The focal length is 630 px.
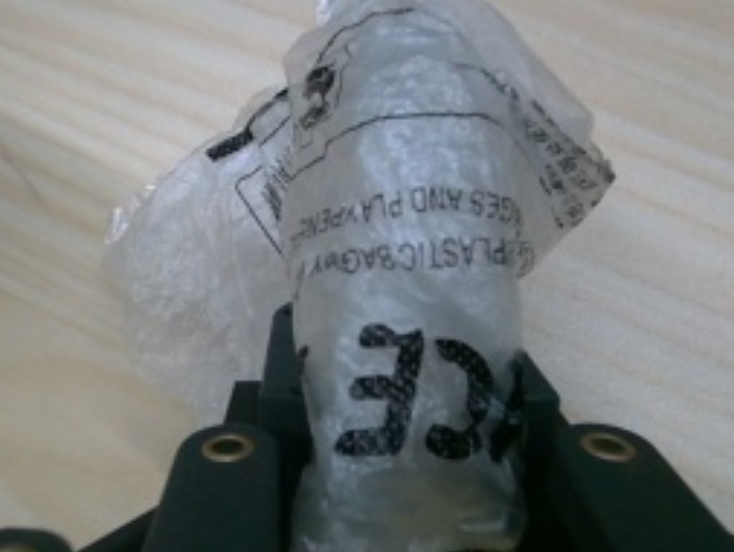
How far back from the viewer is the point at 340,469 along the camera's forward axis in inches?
3.01

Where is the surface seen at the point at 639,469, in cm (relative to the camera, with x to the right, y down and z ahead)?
(3.0, 2.1, 7.1)

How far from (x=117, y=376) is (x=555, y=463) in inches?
3.77

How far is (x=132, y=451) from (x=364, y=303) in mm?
74

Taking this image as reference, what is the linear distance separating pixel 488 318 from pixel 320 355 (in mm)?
22

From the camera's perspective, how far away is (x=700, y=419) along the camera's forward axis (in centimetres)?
12.8

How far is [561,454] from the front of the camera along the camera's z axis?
73 millimetres

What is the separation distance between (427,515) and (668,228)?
0.10 m

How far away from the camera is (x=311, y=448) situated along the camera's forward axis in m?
0.08

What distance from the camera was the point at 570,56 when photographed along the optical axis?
163mm

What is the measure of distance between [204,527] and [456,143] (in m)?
0.06

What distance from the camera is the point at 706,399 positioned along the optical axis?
13.0 centimetres

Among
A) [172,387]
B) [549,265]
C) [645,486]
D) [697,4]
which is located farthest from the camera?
[697,4]

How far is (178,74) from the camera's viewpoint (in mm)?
163

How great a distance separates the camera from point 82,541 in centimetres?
11.9

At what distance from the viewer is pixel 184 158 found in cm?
15.2

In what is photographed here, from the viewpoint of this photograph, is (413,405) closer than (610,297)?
Yes

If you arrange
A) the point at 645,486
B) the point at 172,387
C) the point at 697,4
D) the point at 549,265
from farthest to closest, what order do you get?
the point at 697,4, the point at 549,265, the point at 172,387, the point at 645,486

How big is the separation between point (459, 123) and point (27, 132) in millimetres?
124

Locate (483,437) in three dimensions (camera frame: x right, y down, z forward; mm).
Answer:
(14, 20, 79)

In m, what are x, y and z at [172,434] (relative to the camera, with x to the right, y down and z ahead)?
(-0.040, 0.033, 0.127)

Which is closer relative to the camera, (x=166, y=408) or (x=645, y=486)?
(x=645, y=486)
